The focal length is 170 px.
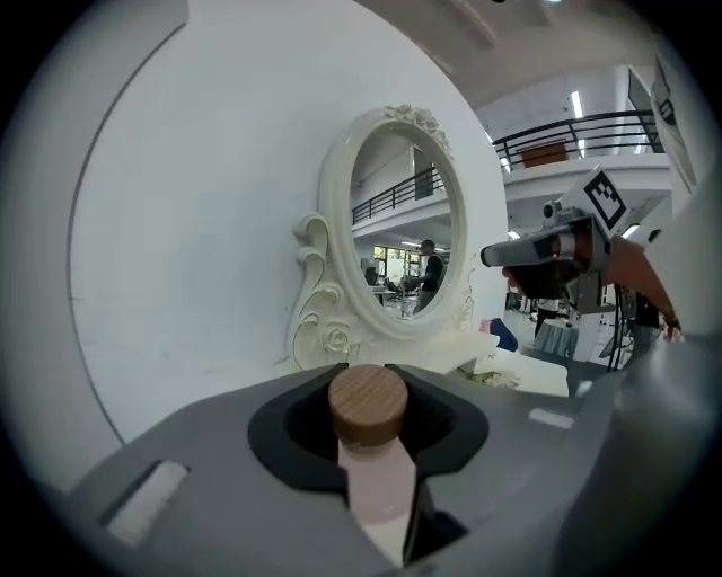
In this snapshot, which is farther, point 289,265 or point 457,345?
point 457,345

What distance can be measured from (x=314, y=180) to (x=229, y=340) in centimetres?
34.3

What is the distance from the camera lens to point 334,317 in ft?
1.070

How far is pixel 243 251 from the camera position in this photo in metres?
0.255

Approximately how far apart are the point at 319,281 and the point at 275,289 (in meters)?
0.083

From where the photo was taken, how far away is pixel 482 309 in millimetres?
679

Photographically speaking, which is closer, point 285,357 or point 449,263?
point 285,357

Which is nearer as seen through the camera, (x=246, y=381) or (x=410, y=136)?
(x=246, y=381)

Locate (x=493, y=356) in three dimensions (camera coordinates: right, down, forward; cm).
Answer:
(48.5, 26.2, 51.6)

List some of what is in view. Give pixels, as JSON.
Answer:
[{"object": "bottle", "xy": [375, 480]}]

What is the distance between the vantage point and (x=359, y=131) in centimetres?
29.6

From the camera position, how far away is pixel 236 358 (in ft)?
0.865

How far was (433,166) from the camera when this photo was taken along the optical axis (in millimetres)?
501

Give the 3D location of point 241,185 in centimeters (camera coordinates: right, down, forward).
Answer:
(-21.3, -17.8, 23.6)

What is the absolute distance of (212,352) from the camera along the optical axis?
0.240 m

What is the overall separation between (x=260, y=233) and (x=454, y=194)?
2.064 ft

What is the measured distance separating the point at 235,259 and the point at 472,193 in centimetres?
84.2

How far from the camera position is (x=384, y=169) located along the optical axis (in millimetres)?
406
